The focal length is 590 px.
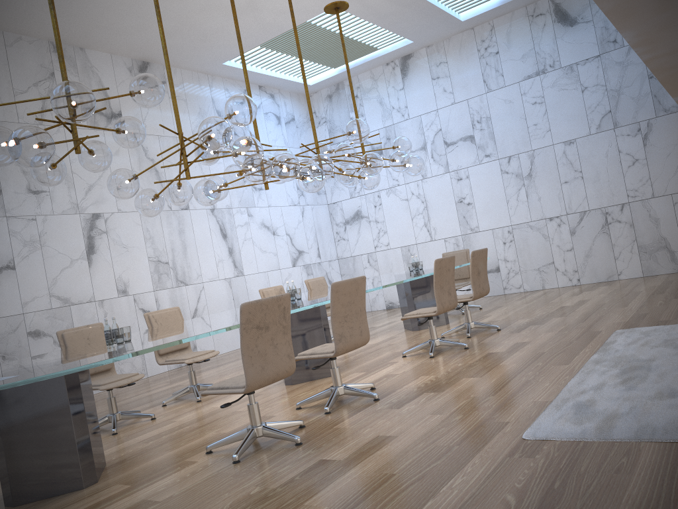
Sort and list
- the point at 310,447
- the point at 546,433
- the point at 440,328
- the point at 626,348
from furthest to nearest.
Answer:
the point at 440,328 → the point at 626,348 → the point at 310,447 → the point at 546,433

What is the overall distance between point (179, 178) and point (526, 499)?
4079 mm

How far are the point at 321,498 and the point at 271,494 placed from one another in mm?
319

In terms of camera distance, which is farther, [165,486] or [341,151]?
[341,151]

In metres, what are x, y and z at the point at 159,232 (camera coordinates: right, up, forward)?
(-2.85, 0.35, 9.34)

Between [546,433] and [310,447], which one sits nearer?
[546,433]

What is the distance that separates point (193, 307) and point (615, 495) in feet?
26.5

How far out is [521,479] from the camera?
2687 millimetres

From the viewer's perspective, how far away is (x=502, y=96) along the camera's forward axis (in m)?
10.7

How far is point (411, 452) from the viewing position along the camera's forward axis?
10.9 feet

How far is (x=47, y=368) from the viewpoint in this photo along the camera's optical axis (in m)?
3.50

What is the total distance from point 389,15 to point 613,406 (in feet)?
26.0

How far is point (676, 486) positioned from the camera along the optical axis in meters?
2.35

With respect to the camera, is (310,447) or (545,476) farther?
(310,447)

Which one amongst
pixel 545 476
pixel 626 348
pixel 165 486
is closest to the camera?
pixel 545 476

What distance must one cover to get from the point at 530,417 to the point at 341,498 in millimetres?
1345

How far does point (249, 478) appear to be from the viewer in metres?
3.39

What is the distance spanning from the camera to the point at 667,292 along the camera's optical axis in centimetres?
751

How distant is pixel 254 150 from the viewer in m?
5.05

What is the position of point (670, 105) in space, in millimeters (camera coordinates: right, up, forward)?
(5219, 2351, 9247)

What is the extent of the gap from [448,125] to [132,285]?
6543 mm

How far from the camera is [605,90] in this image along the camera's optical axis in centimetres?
976

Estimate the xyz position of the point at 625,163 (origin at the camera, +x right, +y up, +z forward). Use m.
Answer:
(4.72, 1.50, 9.69)
